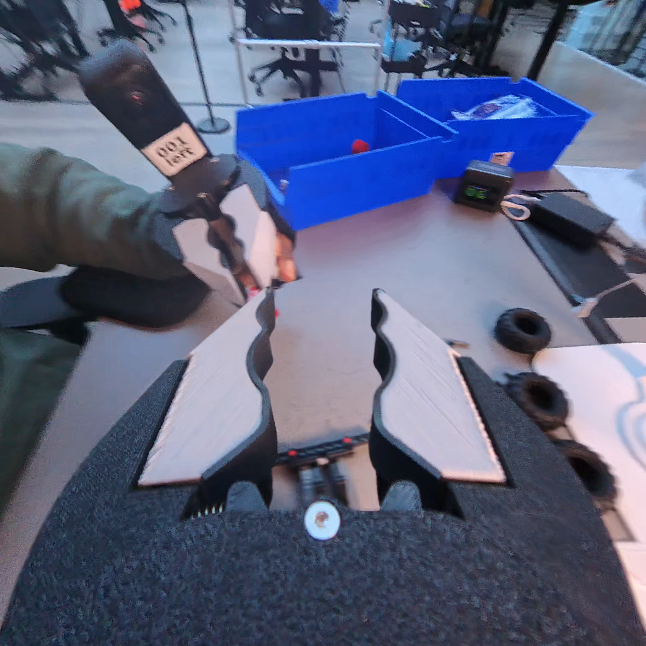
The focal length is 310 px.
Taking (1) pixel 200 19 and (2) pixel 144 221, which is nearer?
(2) pixel 144 221

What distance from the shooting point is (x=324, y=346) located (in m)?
0.34

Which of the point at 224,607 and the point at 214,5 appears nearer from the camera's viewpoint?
the point at 224,607

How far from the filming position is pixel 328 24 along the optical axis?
9.267 ft

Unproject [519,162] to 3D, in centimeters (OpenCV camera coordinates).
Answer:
(37.6, -30.5, 58.6)

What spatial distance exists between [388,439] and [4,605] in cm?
31.5

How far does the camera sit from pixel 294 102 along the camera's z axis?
1.697 ft

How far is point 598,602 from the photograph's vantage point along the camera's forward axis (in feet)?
0.15

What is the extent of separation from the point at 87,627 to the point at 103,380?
331mm

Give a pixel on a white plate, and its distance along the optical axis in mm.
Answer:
(613, 412), 298 mm

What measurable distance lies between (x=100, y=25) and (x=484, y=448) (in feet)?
18.69

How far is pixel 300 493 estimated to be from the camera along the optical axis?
0.25m

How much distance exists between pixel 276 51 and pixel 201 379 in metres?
4.42

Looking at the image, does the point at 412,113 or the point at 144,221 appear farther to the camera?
the point at 412,113

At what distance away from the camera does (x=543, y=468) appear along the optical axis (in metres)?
0.06

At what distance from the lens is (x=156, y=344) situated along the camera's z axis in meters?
0.34

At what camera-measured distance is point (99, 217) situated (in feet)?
1.11

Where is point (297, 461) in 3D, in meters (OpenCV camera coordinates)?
(-0.021, 0.115, 0.255)
